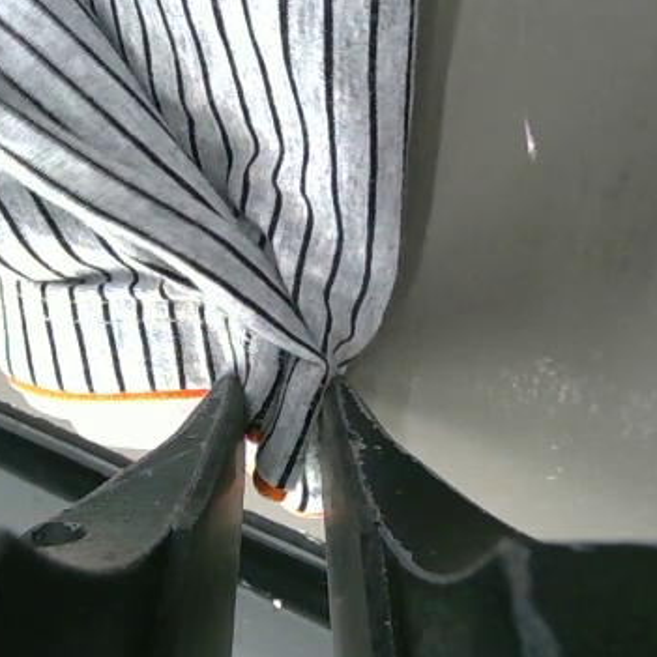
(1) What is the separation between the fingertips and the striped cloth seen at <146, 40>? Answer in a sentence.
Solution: It's 0.071 m.
